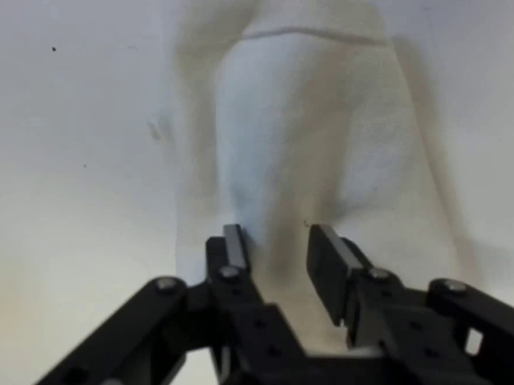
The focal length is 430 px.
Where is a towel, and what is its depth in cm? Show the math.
Pixel: (283, 124)
Edges: (175, 187), (422, 144)
Span in pixels = sqrt((422 - 175)^2 + (187 - 144)^2) = 251 px
Actual span: about 11.3 cm
Depth = focal length * actual span / span in pixels = 430 * 11.3 / 251 = 19.4 cm
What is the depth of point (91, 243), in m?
0.247
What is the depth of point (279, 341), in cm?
9.1
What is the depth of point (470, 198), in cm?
19.5
